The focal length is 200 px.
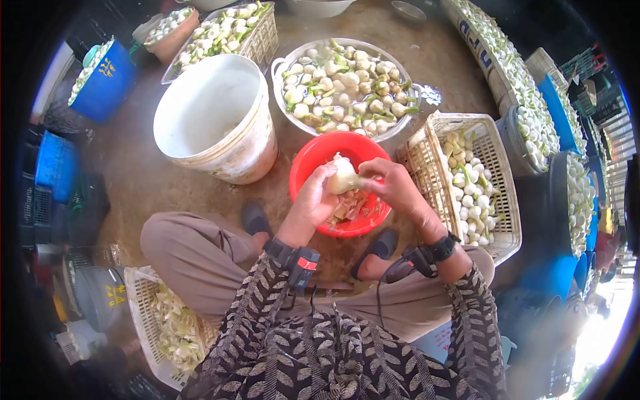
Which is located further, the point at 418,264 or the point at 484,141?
the point at 484,141

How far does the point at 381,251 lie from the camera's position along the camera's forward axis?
28.17 inches

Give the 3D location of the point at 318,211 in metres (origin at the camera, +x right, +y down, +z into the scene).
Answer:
(-0.020, 0.007, 0.357)

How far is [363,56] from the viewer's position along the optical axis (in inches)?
25.76

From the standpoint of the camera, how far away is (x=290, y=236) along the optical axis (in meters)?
0.346

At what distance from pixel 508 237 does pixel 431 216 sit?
25.45 inches

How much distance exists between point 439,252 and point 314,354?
9.91 inches

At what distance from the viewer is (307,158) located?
1.759ft

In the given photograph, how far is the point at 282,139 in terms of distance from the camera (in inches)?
31.78

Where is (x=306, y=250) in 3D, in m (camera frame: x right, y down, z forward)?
(-0.039, 0.070, 0.320)

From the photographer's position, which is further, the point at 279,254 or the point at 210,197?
the point at 210,197

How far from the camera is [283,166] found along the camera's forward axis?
0.765 m

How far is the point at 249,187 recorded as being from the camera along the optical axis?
0.737 metres

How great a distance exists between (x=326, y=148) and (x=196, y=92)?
42.9 centimetres

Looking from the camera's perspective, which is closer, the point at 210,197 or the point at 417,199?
the point at 417,199

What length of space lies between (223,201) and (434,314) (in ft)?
2.581

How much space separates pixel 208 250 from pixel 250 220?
32.9cm

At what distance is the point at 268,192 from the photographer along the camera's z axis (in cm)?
75.3

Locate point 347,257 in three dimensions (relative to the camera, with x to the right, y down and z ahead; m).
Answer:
(0.062, 0.191, 0.754)

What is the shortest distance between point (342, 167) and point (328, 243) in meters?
0.438

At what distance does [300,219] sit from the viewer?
34.5cm
